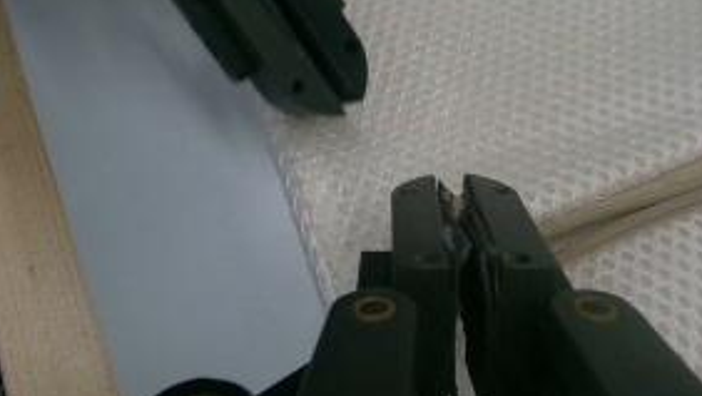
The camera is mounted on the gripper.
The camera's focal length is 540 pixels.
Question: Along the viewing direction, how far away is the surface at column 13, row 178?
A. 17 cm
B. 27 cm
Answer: A.

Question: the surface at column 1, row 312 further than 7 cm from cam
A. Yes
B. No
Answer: A.

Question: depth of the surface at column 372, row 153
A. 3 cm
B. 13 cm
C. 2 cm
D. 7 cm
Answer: B.

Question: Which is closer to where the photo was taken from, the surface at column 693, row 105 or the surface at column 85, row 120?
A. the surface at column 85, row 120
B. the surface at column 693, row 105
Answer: B.

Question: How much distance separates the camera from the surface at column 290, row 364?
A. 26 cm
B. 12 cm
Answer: B.

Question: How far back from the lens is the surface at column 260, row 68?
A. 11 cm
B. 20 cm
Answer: A.

